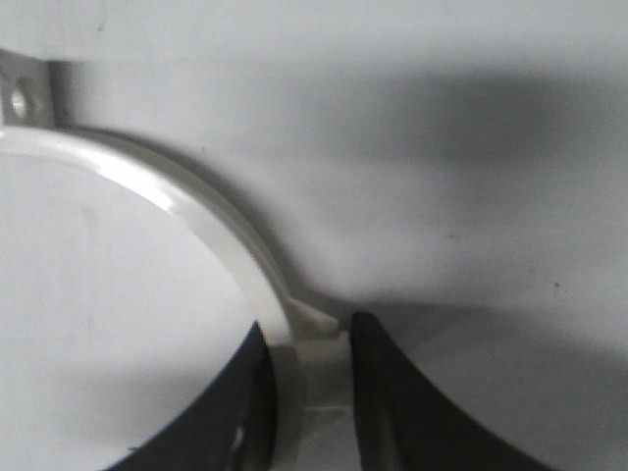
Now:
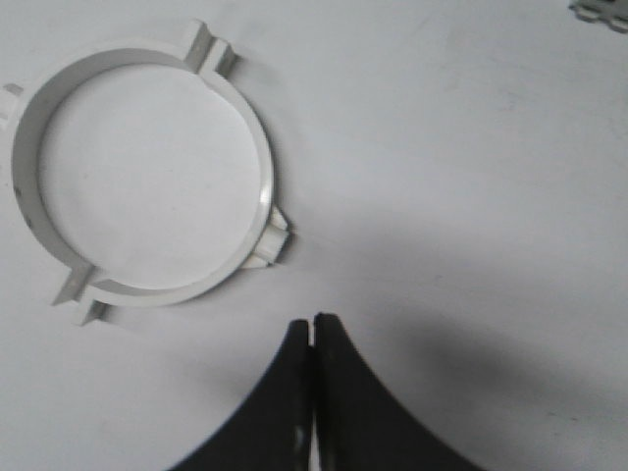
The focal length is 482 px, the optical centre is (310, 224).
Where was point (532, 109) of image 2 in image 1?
out of view
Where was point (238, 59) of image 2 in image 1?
out of view
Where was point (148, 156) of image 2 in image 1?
out of view
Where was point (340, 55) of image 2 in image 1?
out of view
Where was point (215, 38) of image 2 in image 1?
out of view
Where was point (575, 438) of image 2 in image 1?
out of view
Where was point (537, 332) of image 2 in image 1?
out of view
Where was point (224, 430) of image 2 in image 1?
on the gripper
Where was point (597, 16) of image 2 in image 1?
out of view
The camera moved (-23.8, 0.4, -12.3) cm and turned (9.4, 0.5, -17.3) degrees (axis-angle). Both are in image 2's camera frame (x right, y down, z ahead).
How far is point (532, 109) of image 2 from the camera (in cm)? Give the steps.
In image 1: out of view, so can't triangulate
Depth by eye ≈ 24.3 cm
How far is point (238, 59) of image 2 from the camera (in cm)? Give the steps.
In image 1: out of view, so can't triangulate
Depth by eye ≈ 24.1 cm
